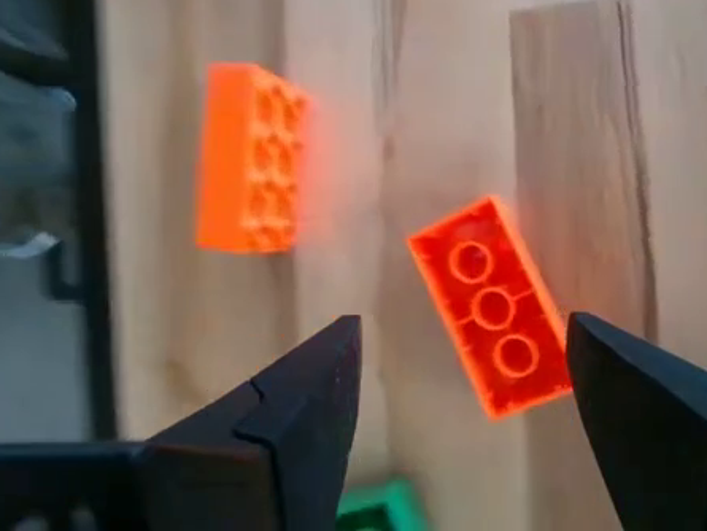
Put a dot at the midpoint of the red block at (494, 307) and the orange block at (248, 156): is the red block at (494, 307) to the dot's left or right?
Right.
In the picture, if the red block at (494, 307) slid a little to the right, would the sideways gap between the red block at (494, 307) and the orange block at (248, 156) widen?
Yes.
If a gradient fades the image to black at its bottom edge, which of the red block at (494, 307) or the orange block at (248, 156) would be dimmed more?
The red block.
